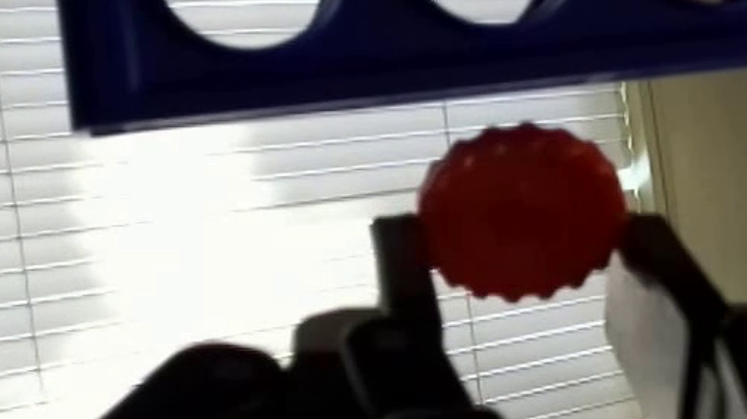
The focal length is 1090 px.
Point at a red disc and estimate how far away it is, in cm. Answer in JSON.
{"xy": [522, 196], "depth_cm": 15.3}
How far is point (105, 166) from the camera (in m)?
0.73
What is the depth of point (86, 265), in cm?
72.3
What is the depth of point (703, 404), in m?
0.13
